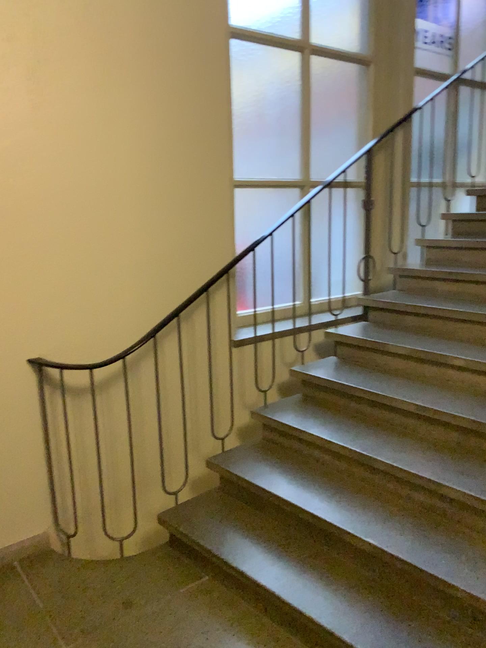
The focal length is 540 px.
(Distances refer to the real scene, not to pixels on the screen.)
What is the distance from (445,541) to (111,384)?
5.31 feet

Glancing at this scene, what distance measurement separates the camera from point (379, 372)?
2.93 meters

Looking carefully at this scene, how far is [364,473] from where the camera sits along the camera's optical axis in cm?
236

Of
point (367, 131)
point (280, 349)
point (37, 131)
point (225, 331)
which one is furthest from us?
point (367, 131)

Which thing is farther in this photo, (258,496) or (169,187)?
(169,187)

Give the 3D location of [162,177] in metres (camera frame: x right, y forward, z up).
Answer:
(-0.40, 2.66, 0.69)

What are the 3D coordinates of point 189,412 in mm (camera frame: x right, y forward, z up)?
(-286, 2943, -526)

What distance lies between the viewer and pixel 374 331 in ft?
10.5

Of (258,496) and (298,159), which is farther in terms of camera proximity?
(298,159)

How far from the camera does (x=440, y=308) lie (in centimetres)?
316

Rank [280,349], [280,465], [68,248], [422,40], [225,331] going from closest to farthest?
1. [68,248]
2. [280,465]
3. [225,331]
4. [280,349]
5. [422,40]

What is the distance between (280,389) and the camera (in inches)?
131

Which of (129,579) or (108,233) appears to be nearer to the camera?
(129,579)

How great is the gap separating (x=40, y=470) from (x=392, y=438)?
1.63 metres

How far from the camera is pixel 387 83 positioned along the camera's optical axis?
3.80m

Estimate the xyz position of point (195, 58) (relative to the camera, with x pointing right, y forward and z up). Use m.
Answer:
(-0.24, 2.68, 1.29)

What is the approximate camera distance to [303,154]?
350 cm

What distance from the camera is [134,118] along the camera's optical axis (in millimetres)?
2529

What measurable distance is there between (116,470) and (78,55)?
193cm

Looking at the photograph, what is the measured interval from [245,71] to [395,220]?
1.59 m

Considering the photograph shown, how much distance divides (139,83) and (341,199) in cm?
133

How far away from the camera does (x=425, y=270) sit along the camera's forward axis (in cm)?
351

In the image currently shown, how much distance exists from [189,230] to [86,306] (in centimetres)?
68
